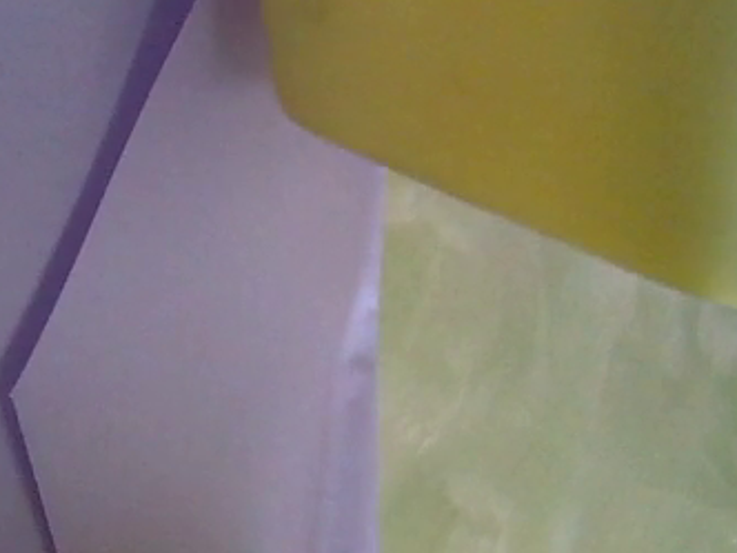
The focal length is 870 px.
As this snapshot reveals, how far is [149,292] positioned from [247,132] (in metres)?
0.018

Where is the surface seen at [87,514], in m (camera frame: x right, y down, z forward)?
(-0.024, 0.021, 0.073)

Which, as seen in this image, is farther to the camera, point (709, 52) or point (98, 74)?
point (98, 74)

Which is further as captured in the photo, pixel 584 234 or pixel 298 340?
pixel 298 340

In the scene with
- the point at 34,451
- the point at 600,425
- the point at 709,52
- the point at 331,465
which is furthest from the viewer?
the point at 600,425

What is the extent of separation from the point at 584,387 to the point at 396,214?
5.2 cm

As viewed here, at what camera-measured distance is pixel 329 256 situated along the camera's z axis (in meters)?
0.092

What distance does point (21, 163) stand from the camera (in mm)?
68

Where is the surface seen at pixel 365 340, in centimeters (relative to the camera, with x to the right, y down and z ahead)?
(-0.1, 0.7, 10.0)

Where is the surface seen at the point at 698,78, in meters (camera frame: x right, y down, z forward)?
(0.017, -0.010, 0.049)

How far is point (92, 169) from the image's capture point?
73mm

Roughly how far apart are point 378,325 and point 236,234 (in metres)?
0.027

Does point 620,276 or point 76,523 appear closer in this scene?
point 76,523

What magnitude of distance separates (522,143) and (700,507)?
0.140 metres

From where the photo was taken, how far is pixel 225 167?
8.2 centimetres

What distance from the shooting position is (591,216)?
0.055 metres

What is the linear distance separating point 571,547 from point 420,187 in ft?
0.217

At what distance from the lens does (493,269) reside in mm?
123

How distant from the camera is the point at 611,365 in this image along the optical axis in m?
0.147

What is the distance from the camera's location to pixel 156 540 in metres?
0.078

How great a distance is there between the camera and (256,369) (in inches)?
3.36

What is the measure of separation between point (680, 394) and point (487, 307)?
0.207 ft

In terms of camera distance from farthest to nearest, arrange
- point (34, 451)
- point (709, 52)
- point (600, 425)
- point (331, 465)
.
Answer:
point (600, 425)
point (331, 465)
point (34, 451)
point (709, 52)
